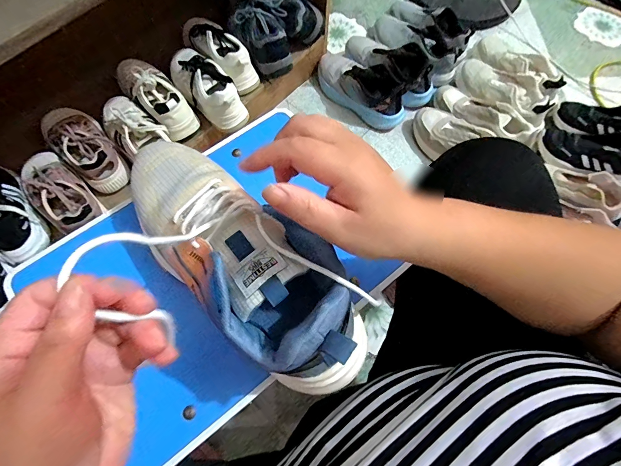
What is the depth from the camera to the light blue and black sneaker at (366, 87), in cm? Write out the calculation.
Edges: (320, 58), (404, 116)
Real span across the line of sight ≈ 27.5 cm
Apparent span = sqrt((404 - 320)^2 + (116 - 58)^2) = 102 px
Focal length ≈ 340 px
Depth = focal length * real span / apparent span = 340 * 27.5 / 102 = 91.7 cm
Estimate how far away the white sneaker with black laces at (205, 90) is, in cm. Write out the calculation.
Edges: (174, 54), (244, 125)
Real span across the line of sight ≈ 23.4 cm
Apparent span = sqrt((244 - 174)^2 + (125 - 54)^2) = 100 px
Depth = focal length * real span / apparent span = 340 * 23.4 / 100 = 79.6 cm
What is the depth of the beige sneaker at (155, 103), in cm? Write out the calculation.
Edges: (121, 61), (194, 133)
Real span across the line of sight ≈ 22.6 cm
Apparent span = sqrt((194 - 121)^2 + (133 - 61)^2) = 103 px
Depth = focal length * real span / apparent span = 340 * 22.6 / 103 = 74.6 cm
